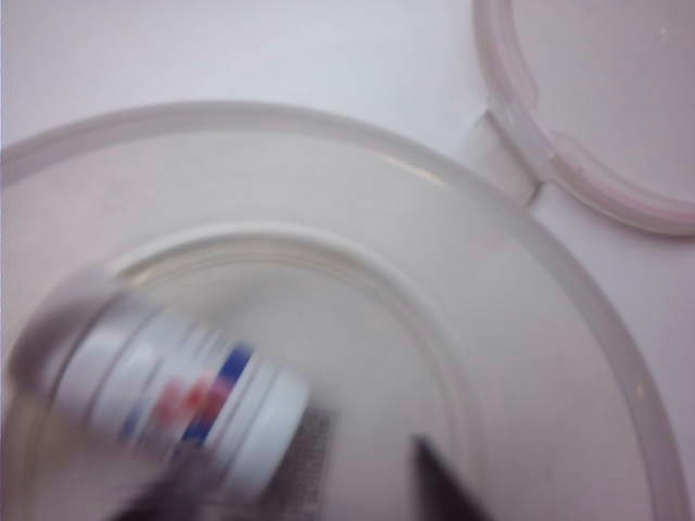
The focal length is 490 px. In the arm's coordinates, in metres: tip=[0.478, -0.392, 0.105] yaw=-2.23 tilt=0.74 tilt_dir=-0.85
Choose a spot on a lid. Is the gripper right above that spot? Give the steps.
Lid: pixel (592, 78)
Spot straight below the gripper: (293, 427)
Error right in the image ≈ 0.103 m
Error up in the image ≈ 0.124 m
Image right, in the arm's axes = (cos(yaw), sin(yaw)) = (cos(-2.23), sin(-2.23)) = (-0.612, -0.790)
Image up, in the arm's axes = (-sin(yaw), cos(yaw)) = (0.790, -0.612)
Move = error right × image right + error up × image up = 0.103 × (-0.612, -0.790) + 0.124 × (0.790, -0.612) = (0.035, -0.157) m
New position = tip + move = (0.478, -0.392) + (0.035, -0.157) = (0.513, -0.549) m
Length of the move = √(0.035² + (-0.157)²) = 0.161 m
Lined up (within 0.02 m)? 0.161 ≥ 0.02, so no
